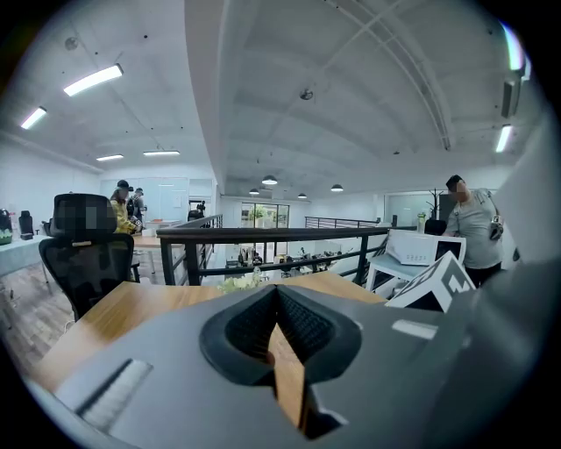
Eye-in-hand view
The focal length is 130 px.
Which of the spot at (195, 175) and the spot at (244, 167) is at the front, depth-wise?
The spot at (195, 175)
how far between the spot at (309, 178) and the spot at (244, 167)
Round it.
About 3.7 meters
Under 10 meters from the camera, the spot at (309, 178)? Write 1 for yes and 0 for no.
1
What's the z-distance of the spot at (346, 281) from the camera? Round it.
About 0.7 meters
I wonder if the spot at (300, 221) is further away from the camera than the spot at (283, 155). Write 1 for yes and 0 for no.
1
